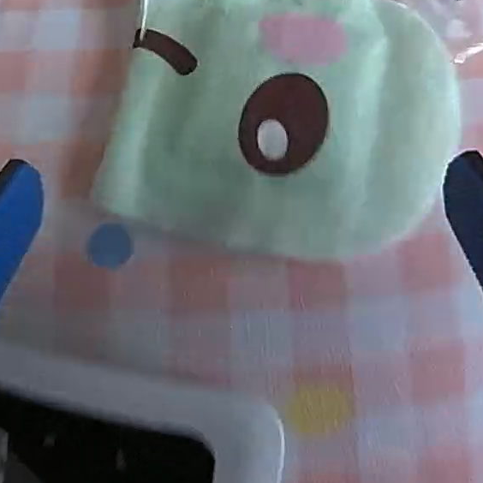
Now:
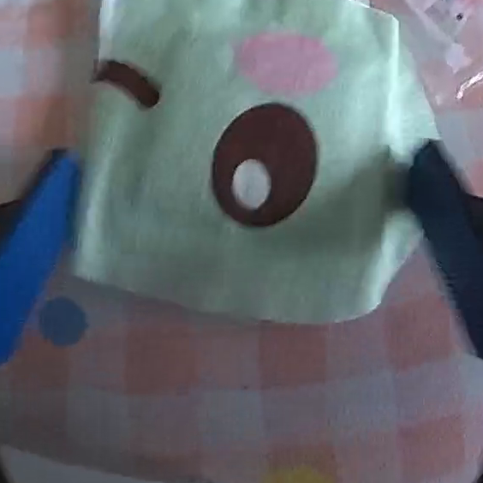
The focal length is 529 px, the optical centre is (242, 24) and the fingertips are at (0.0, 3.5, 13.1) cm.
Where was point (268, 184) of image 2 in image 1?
[287, 140]
